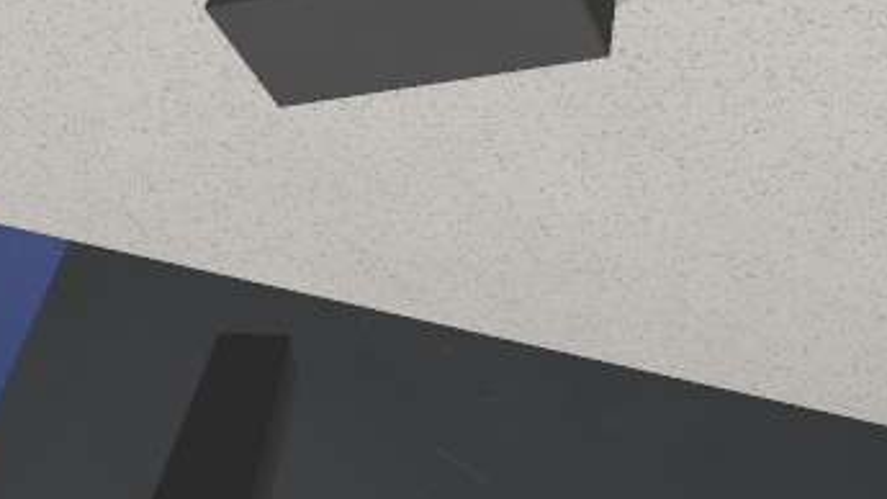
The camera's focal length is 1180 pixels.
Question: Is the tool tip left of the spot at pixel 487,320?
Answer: no

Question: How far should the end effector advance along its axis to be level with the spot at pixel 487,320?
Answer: 22.0 cm

